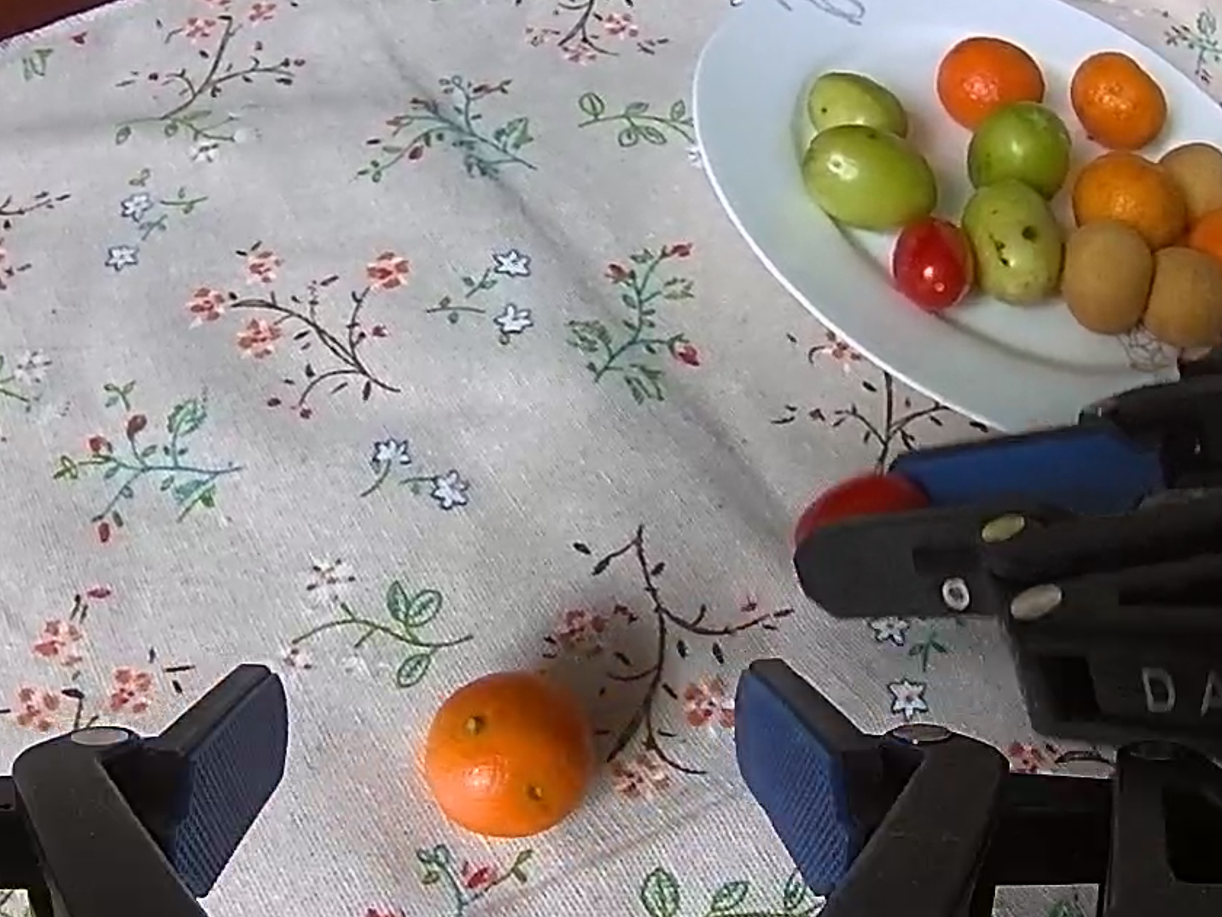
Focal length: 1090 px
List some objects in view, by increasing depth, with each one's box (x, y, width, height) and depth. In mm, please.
- orange tangerine: [422, 672, 173, 166], 178 mm
- brown longan fruit: [1061, 220, 94, 115], 246 mm
- orange tangerine: [1071, 151, 119, 99], 259 mm
- orange tangerine: [1071, 51, 96, 99], 289 mm
- orange tangerine: [937, 36, 109, 94], 289 mm

